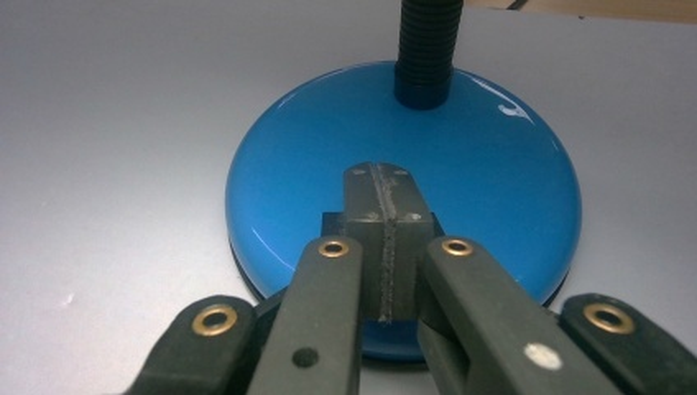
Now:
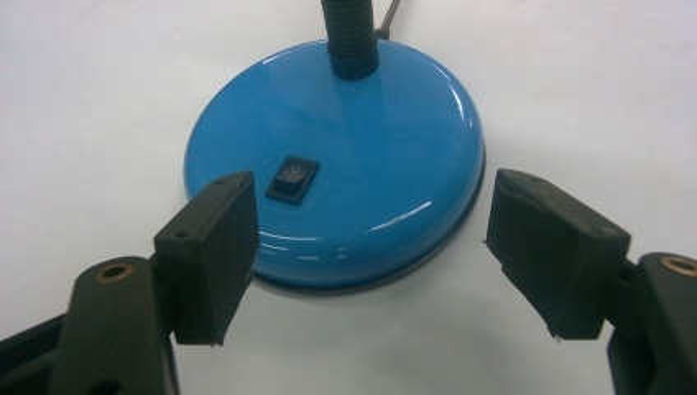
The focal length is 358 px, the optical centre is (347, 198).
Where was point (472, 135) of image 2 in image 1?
[569, 183]
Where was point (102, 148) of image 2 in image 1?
[111, 173]
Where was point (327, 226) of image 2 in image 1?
hidden
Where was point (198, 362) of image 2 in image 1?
out of view
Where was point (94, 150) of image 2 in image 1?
[101, 174]
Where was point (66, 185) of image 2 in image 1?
[66, 216]
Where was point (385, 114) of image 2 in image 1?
[466, 153]
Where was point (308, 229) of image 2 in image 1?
hidden
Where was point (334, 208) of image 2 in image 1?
hidden
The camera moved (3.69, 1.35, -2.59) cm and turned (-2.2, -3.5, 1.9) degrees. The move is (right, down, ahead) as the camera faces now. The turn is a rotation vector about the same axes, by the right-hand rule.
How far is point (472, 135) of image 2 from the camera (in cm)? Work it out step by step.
Match in image 1: (569, 183)
Lens distortion: small
With the camera's turn undone = (569, 183) rotated by (2.2, 3.5, -1.9) degrees = (600, 160)
Disparity in x = 600 - 472 = 128 px
Pixels from centre = 600 - 347 = 253 px
Depth = (focal length * move right - pixels from centre * move ahead) / disparity = (358 * 3.69 - 253 * (-2.59)) / 128 = (1321.02 - (-655.27)) / 128 = 1976.29 / 128 = 15.4 cm
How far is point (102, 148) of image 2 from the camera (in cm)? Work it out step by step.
Match in image 1: (111, 173)
Lens distortion: small
With the camera's turn undone = (111, 173) rotated by (2.2, 3.5, -1.9) degrees = (140, 168)
Disparity in x = 140 - 102 = 38 px
Pixels from centre = 140 - 347 = -207 px
Depth = (focal length * move right - pixels from centre * move ahead) / disparity = (358 * 3.69 - (-207) * (-2.59)) / 38 = (1321.02 - 536.13) / 38 = 784.89 / 38 = 20.7 cm
